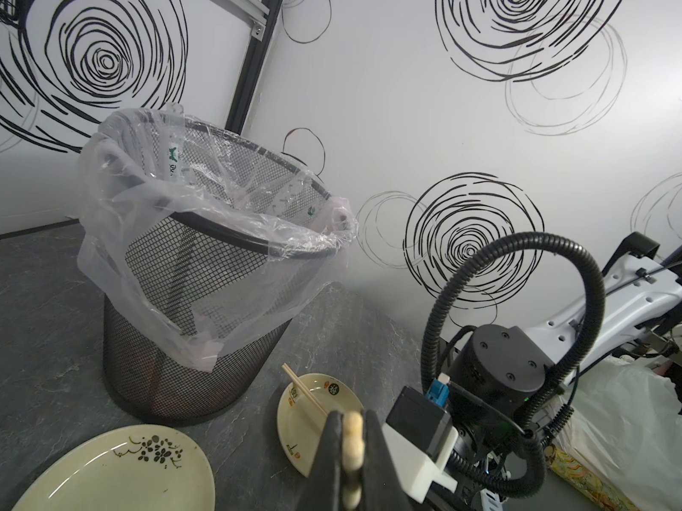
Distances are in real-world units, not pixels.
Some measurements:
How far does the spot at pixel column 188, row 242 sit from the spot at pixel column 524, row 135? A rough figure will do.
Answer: around 67 centimeters
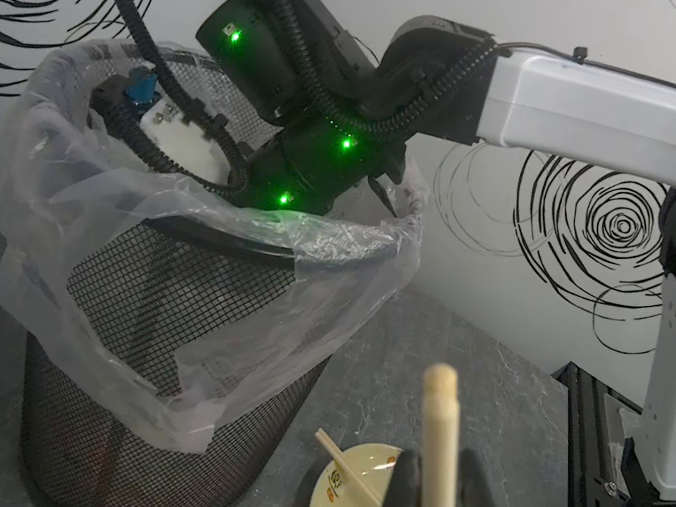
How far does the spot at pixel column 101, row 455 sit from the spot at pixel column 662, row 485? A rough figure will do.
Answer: around 44 centimeters
